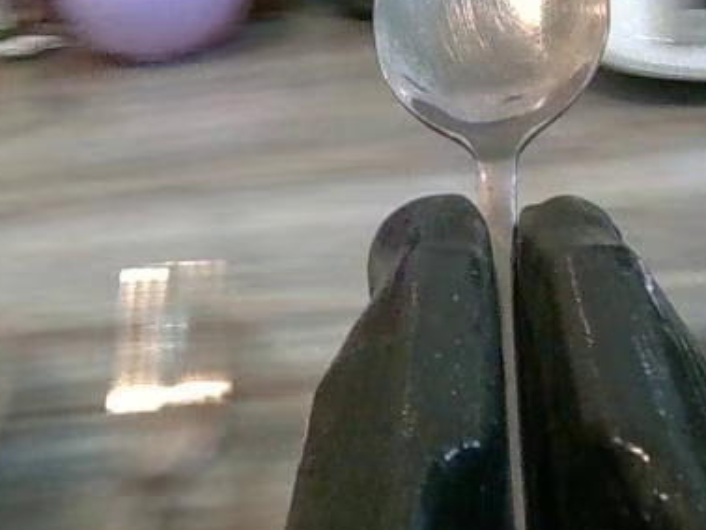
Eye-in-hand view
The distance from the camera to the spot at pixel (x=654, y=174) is 303 mm.
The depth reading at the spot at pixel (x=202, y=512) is 185 mm.
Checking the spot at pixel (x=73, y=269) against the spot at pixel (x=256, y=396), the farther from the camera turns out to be the spot at pixel (x=73, y=269).
